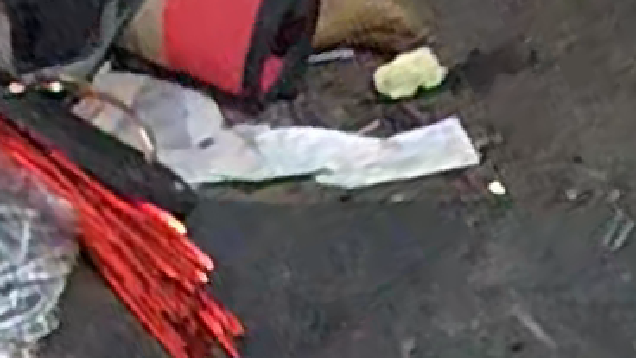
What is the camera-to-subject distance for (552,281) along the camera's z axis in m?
1.071

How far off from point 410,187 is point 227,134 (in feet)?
0.605

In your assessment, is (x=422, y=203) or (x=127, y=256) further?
(x=422, y=203)

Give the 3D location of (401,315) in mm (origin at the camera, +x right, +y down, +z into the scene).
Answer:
(74, 121, 1028)

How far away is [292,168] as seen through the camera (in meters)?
1.090

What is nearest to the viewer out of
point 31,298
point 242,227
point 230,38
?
point 31,298

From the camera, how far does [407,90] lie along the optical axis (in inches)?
47.65

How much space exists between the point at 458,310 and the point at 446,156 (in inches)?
6.54

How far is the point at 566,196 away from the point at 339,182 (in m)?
0.222

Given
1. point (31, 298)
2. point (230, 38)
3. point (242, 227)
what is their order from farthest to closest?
point (230, 38)
point (242, 227)
point (31, 298)

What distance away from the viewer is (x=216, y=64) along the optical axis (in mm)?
1165

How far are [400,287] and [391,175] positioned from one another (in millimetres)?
118

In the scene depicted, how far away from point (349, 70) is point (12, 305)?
47.8 cm

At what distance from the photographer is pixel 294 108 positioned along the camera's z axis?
1.198m

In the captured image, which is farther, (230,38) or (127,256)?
(230,38)

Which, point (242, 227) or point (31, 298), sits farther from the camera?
point (242, 227)

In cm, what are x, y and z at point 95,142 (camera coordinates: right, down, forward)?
(-19.9, -3.3, 103.4)

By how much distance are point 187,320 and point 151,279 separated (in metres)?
0.046

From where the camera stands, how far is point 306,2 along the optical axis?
118.2 cm

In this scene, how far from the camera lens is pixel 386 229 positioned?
3.552 ft

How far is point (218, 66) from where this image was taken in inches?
45.79

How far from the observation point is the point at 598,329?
1.033 metres

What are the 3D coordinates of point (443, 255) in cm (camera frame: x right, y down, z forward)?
(11.5, 7.0, 107.5)
